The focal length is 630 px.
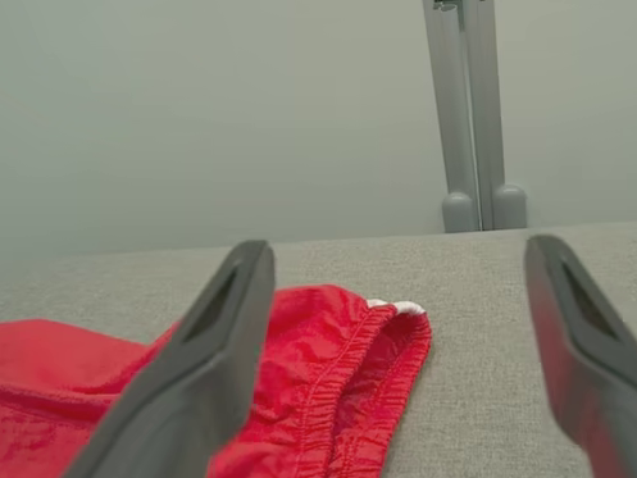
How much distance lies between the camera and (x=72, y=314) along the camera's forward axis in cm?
47.4

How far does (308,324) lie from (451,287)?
106 mm

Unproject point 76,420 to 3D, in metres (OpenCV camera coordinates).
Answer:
(-0.106, 0.080, 0.292)

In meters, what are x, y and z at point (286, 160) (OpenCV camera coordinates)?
(-0.039, -0.099, 0.805)

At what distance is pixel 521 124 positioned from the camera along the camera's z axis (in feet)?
2.36

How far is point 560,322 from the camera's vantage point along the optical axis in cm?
8.9

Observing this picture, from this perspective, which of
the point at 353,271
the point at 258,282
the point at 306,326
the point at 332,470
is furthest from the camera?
the point at 353,271

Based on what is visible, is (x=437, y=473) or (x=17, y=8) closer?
(x=437, y=473)

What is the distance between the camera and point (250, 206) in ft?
2.80

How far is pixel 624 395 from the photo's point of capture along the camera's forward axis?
3.00 inches

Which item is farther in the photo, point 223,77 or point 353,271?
point 223,77

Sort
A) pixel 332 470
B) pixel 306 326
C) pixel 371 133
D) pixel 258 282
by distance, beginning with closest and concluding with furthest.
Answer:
pixel 258 282, pixel 332 470, pixel 306 326, pixel 371 133

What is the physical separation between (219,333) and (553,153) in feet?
2.34

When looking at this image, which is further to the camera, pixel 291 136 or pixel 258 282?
pixel 291 136

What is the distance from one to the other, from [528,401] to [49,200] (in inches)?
31.06

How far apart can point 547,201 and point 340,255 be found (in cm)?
39.7

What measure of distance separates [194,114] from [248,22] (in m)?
0.14

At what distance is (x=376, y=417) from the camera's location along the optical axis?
12.23 inches

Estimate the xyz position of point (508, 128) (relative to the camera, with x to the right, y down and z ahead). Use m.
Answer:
(0.226, -0.130, 0.726)

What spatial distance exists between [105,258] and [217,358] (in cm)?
50.1

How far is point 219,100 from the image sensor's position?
0.78m

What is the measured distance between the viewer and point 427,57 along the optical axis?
0.70 metres

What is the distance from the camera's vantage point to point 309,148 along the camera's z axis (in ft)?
2.59
